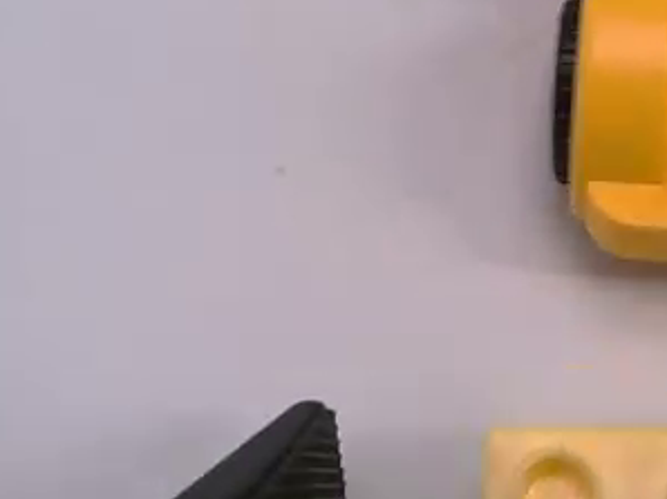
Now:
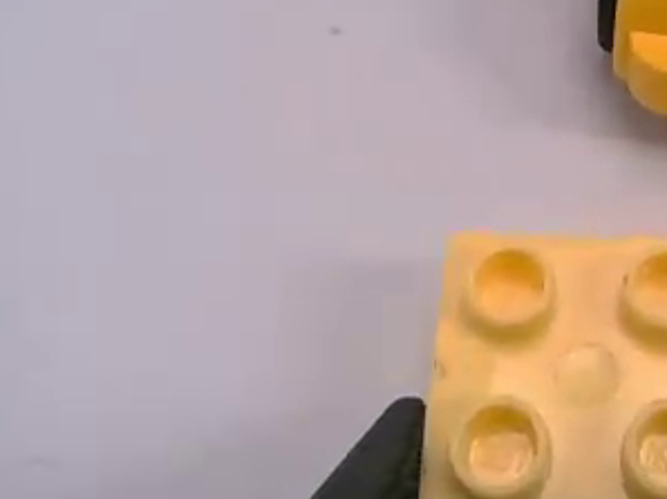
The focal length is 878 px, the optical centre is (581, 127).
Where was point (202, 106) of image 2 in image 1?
[138, 265]
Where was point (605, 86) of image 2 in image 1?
[558, 219]
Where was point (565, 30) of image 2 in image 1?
[516, 153]
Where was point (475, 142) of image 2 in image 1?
[431, 287]
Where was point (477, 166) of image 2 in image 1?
[435, 314]
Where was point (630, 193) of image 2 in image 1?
[594, 333]
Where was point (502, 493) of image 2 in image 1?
out of view
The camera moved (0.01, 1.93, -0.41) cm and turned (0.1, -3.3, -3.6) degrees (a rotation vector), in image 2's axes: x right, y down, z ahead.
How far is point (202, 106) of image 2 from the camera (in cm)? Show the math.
Same point in image 1: (138, 265)
Lens distortion: small
Without the rotation = (138, 265) rotated by (-0.1, 3.3, 3.6) degrees = (192, 237)
Disparity in y = 237 - 106 = 131 px
Pixels from centre = 237 - 127 = 110 px
Depth = (focal length * move down - pixels from centre * move ahead) / disparity = (878 * 1.93 - 110 * (-0.41)) / 131 = (1694.54 - (-45.1)) / 131 = 1739.64 / 131 = 13.3 cm
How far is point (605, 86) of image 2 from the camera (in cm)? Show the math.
Same point in image 1: (558, 219)
Lens distortion: small
Without the rotation = (558, 219) rotated by (-0.1, 3.3, 3.6) degrees = (603, 221)
Disparity in y = 221 - 86 = 135 px
Pixels from centre = 221 - 127 = 94 px
Depth = (focal length * move down - pixels from centre * move ahead) / disparity = (878 * 1.93 - 94 * (-0.41)) / 135 = (1694.54 - (-38.54)) / 135 = 1733.08 / 135 = 12.8 cm
